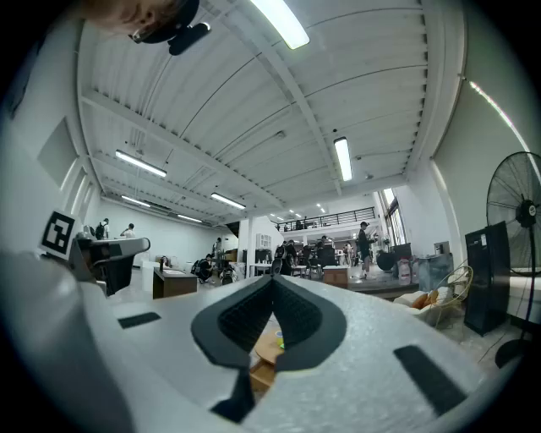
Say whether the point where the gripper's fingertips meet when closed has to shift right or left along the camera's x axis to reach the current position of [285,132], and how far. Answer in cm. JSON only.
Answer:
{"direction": "right", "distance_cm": 21.4}

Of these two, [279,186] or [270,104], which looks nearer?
[270,104]

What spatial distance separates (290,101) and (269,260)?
14.499ft

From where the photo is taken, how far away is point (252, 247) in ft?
15.726

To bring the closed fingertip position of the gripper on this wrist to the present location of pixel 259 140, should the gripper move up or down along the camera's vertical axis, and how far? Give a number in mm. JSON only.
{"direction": "up", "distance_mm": 1257}

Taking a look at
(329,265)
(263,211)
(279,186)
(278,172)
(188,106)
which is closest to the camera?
(188,106)

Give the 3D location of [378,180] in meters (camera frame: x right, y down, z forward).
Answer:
(2.878, -0.851, 2.805)

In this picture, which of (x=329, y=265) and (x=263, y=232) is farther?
(x=263, y=232)

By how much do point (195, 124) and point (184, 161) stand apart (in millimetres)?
1089

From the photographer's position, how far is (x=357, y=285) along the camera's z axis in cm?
254.3

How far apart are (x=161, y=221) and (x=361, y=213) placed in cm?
996.6

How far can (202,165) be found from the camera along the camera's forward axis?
2.514 meters

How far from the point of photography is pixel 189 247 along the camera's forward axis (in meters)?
5.620

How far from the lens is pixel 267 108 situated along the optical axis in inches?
56.65

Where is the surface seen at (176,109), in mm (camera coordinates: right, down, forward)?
(-1381, -1475, 1261)

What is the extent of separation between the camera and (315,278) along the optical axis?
12.354 ft

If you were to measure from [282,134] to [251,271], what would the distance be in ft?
14.466

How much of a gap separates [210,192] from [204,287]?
3.004 metres

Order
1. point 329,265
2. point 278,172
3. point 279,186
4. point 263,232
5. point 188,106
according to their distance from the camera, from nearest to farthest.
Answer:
1. point 188,106
2. point 278,172
3. point 279,186
4. point 329,265
5. point 263,232

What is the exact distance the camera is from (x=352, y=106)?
127.2 centimetres

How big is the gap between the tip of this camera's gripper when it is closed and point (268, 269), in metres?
4.533

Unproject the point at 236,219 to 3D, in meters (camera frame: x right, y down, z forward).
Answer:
(-1.624, 0.342, 5.608)

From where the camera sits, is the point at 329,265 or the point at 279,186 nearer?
the point at 279,186

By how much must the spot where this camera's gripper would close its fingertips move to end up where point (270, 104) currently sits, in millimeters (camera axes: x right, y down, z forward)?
(-9, -1467, 1270)

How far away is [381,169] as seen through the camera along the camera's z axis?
243.1 centimetres

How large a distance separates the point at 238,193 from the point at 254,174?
3.736 ft

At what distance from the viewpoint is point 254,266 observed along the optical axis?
14.948 feet
